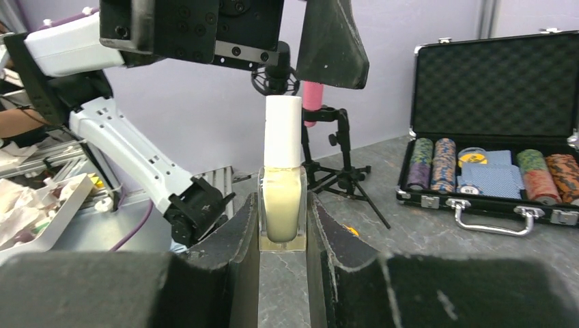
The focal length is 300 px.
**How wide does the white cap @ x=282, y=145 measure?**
Looks like 15 mm.

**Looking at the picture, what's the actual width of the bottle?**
Looks like 20 mm.

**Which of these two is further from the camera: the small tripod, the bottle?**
It's the small tripod.

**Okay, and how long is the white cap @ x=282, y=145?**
It's about 30 mm long.

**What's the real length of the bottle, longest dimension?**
Around 64 mm, longest side.

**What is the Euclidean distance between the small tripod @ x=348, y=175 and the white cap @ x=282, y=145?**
That's roughly 445 mm.

